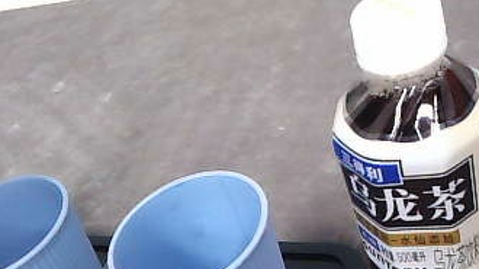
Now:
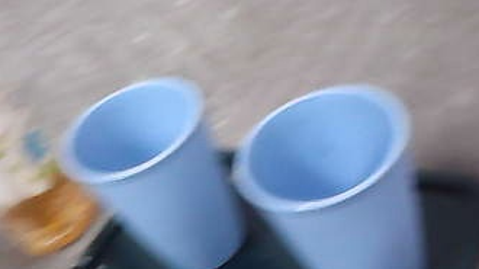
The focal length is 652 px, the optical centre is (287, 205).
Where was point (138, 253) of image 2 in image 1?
out of view
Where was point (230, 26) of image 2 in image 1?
[106, 110]
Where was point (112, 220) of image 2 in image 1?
out of view
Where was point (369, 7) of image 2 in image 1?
[240, 86]
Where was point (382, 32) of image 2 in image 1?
[254, 109]
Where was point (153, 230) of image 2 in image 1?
out of view
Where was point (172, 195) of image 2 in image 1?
out of view
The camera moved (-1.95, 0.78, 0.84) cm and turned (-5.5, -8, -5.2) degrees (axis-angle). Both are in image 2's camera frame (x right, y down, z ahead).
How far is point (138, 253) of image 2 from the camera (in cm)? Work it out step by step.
In image 1: out of view, so can't triangulate
Depth ≈ 45.4 cm
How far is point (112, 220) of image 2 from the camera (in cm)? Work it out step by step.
In image 1: out of view, so can't triangulate
Depth ≈ 48.3 cm
